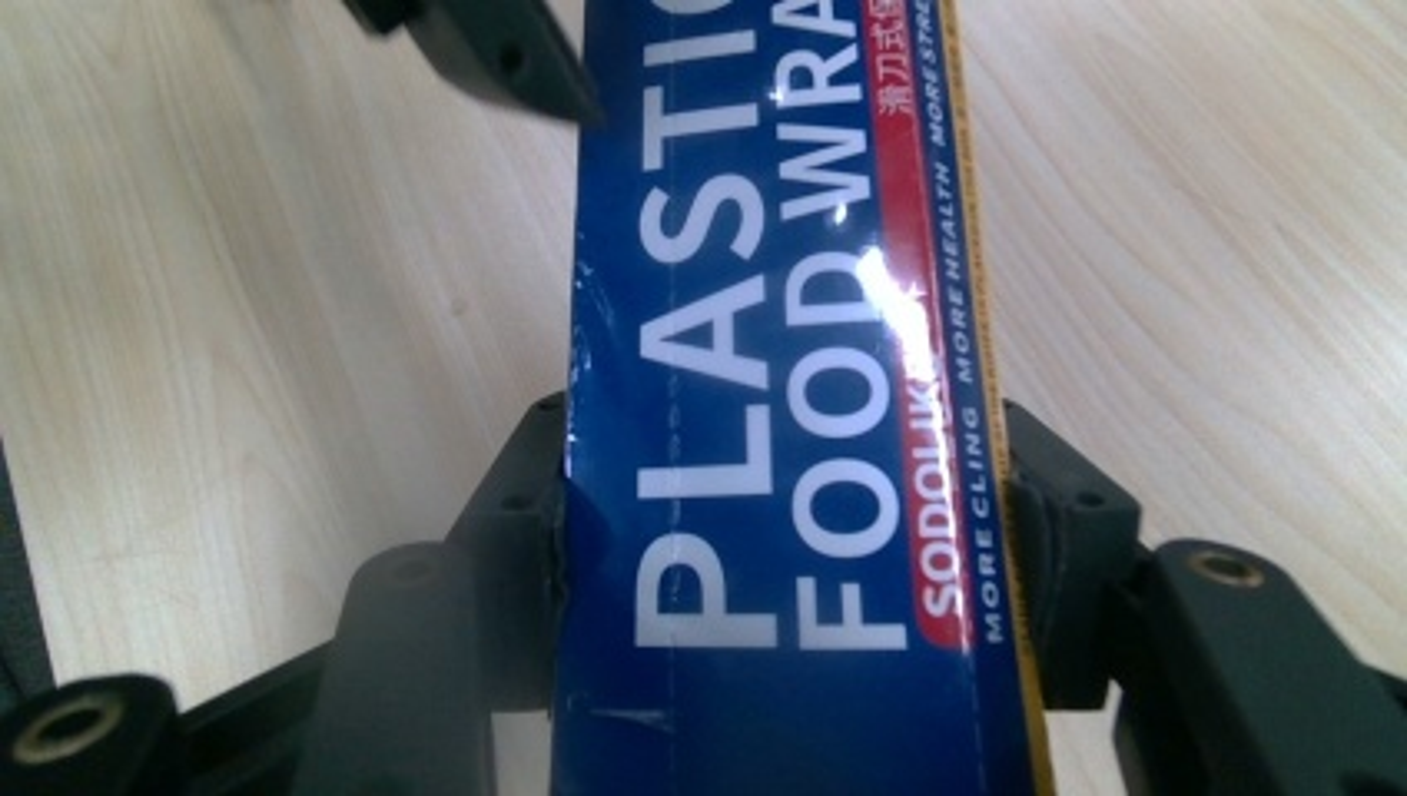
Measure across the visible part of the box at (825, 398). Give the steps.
Real span ≈ 3.8 cm
Edges: (572, 398), (993, 398)
Span in the image = 993 - 572 = 421 px
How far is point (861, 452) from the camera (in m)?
0.06
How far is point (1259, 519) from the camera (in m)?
0.22
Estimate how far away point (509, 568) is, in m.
0.06
